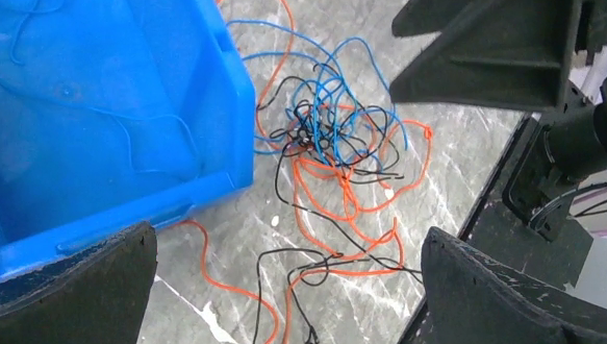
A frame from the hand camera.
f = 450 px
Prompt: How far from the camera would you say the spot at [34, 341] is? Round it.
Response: 8cm

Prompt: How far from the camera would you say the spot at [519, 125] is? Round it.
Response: 48cm

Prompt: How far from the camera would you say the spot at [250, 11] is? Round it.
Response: 39cm

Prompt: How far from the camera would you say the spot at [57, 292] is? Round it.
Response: 9cm

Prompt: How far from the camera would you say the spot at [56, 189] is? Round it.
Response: 29cm

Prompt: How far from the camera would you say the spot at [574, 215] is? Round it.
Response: 46cm

